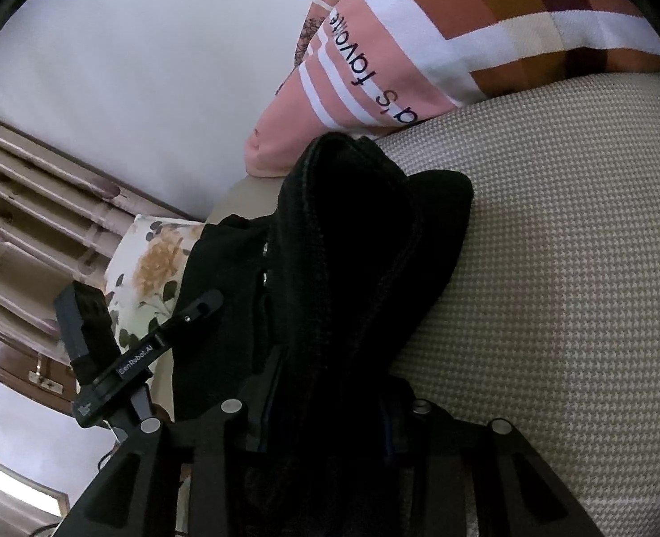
Depth to the spot at pixel (x=450, y=157), please. Answer in centimeters. Roughly is fine. Return JSON. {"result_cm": 14}
Depth to the spot at pixel (x=478, y=362), please. Answer in centimeters. Roughly is fine. Return JSON. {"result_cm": 10}
Depth to the spot at pixel (x=188, y=212), please. Answer in centimeters. Roughly is fine. Return JSON. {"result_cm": 94}
Depth to the spot at pixel (x=416, y=153), please. Answer in centimeters. Roughly is fine. Return JSON. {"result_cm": 16}
Depth to the spot at pixel (x=492, y=128), please. Answer in centimeters. Roughly is fine. Return JSON. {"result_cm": 12}
Depth to the spot at pixel (x=419, y=62), please. Answer in centimeters. Roughly is fine. Return JSON. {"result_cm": 13}
Compute the depth of the spot at pixel (x=122, y=146) in camera coordinates. Answer in centimeters. Roughly is fine. Return JSON. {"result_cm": 59}
